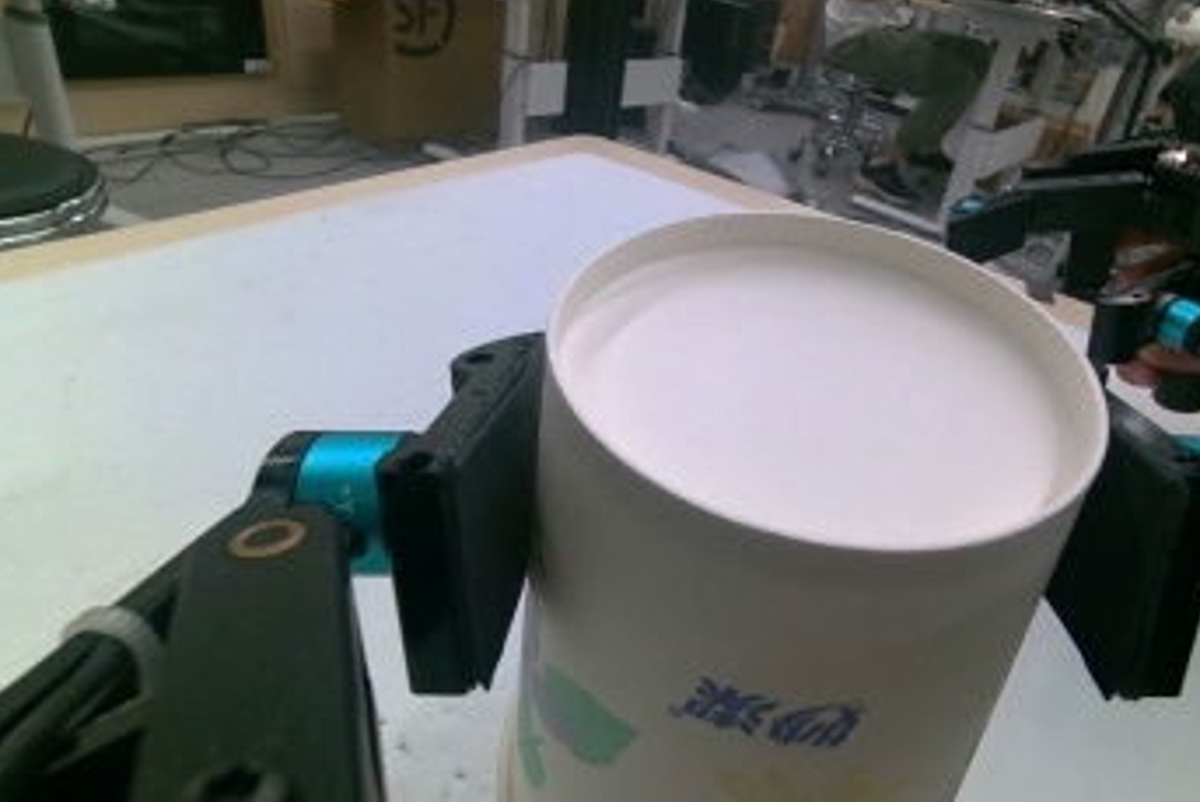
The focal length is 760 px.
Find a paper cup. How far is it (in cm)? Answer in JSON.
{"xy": [816, 541], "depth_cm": 6.4}
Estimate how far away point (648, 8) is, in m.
2.667
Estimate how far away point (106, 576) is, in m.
0.213
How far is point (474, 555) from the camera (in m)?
0.078
